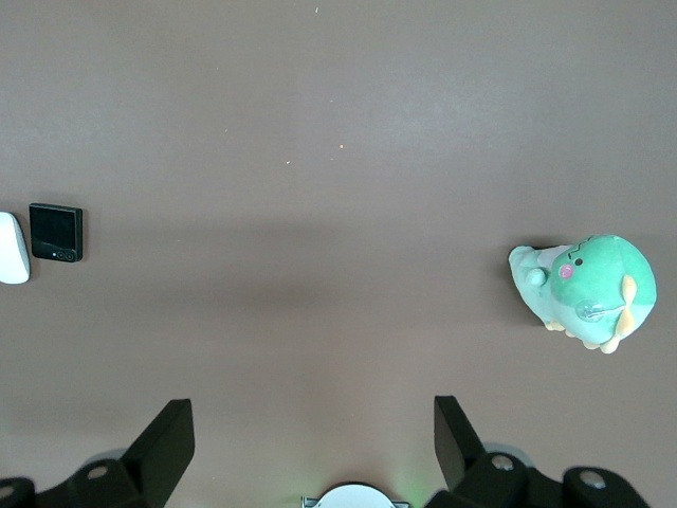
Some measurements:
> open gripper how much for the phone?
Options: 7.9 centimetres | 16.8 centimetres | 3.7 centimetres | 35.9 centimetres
7.9 centimetres
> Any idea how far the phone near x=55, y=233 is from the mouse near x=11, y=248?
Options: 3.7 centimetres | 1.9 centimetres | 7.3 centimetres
7.3 centimetres
